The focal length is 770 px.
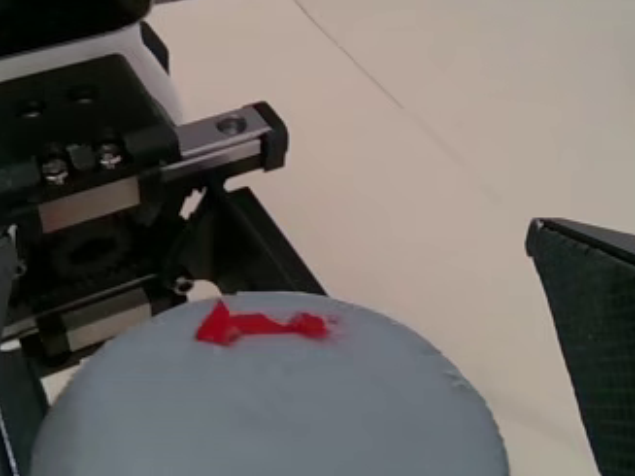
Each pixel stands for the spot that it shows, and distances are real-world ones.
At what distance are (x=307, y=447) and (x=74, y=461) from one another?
0.024 m

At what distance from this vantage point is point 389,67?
1.820 feet

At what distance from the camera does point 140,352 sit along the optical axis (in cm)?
8.8

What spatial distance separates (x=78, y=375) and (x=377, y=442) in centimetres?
3.5

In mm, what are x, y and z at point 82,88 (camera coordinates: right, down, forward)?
(-42, -27, 133)

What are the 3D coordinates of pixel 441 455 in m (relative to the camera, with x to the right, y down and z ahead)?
(0.013, 0.022, 0.082)

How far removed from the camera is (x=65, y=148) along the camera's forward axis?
124 millimetres

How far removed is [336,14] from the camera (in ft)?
2.047

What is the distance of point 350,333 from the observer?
0.092 m

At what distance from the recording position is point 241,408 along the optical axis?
8.2 cm

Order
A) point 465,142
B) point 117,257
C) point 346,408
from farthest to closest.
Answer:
point 465,142 > point 117,257 > point 346,408

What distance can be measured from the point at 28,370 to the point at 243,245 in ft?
0.158

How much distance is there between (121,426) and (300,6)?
0.595 m

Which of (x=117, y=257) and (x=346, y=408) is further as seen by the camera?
(x=117, y=257)

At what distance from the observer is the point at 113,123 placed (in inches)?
5.12

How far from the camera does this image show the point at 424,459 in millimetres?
81

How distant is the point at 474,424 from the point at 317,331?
20 mm

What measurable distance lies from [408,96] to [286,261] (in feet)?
1.287

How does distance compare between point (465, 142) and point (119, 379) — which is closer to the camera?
point (119, 379)

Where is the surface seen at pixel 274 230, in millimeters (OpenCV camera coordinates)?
(-9, -2, 156)

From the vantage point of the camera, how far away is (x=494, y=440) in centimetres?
8.6

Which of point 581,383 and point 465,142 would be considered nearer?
point 581,383

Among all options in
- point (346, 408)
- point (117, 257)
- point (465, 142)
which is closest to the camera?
point (346, 408)
